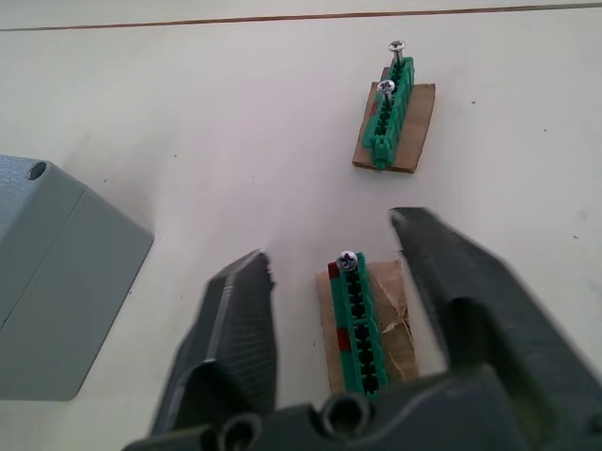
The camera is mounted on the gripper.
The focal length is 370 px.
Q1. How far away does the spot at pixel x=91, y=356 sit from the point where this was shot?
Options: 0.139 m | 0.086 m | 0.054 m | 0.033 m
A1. 0.139 m

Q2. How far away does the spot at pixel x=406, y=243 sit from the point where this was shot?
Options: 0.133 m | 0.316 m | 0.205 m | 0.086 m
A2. 0.086 m

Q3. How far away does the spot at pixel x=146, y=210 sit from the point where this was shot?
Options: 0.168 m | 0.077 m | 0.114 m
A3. 0.168 m

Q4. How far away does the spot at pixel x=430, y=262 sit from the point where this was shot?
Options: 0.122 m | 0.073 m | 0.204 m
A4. 0.073 m

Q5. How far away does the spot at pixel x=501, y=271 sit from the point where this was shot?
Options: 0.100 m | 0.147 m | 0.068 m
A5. 0.068 m

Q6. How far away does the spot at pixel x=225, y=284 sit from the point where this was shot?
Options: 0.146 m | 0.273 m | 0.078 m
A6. 0.078 m

